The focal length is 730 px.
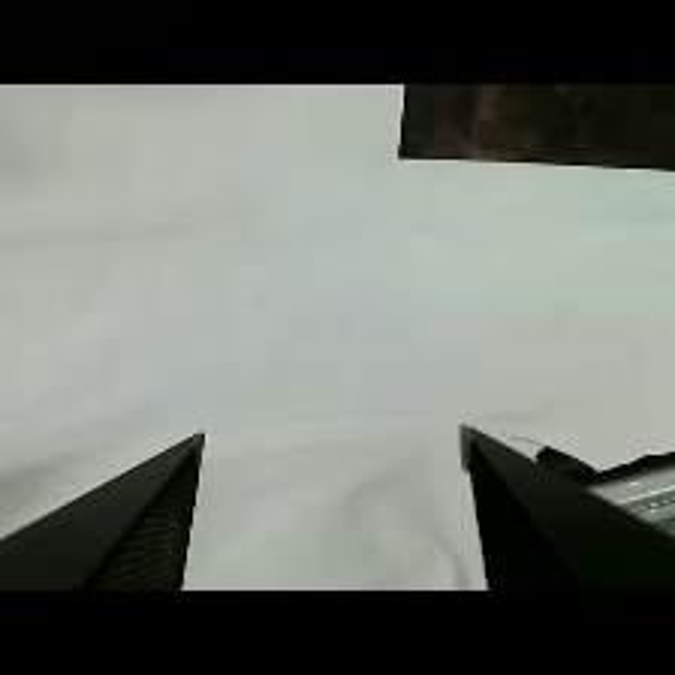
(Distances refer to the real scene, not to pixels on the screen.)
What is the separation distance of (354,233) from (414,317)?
4.3 centimetres

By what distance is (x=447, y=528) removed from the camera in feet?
1.043

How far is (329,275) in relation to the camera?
0.830 feet

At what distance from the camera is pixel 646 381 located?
0.338 metres

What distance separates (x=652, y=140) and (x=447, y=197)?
97 millimetres

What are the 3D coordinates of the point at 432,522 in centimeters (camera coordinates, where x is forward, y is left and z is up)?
(31.3, -5.1, -7.5)

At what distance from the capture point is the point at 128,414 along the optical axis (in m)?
0.240

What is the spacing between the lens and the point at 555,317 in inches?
11.88

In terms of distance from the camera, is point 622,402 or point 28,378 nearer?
point 28,378

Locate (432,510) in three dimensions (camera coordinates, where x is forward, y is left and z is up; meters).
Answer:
(0.311, -0.050, -0.069)

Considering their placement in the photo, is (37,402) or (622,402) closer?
(37,402)

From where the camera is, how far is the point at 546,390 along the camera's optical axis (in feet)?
1.030

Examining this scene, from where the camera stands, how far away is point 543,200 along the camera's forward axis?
0.279 meters

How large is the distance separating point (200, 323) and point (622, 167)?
0.180m

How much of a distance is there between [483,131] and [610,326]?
0.113m

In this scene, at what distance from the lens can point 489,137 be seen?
0.855 ft

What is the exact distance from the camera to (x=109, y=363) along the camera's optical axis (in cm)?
23.2

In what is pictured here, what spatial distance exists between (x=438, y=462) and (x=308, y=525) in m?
0.061

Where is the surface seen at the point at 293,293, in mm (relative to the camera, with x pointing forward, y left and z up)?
(250, 7, 19)
